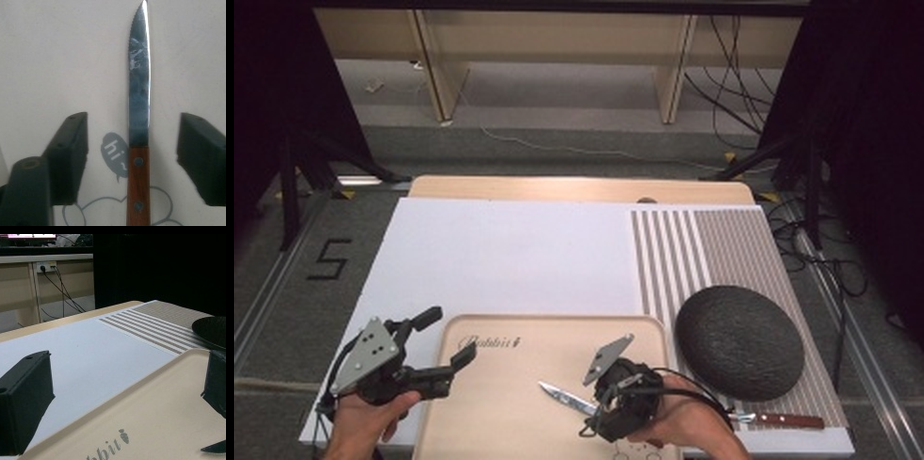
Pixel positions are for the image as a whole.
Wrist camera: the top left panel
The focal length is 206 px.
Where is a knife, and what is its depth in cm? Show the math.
Pixel: (138, 108)
Edge pixels: (129, 113), (149, 113)
Apparent size = 149 - 129 = 20 px
True size ~ 1.3 cm
Depth = focal length * true size / apparent size = 206 * 1.3 / 20 = 13.4 cm
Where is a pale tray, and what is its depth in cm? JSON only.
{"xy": [220, 56], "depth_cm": 14.5}
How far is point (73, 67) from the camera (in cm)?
15.1
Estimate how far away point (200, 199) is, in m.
0.133
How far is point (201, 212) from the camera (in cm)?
13.2
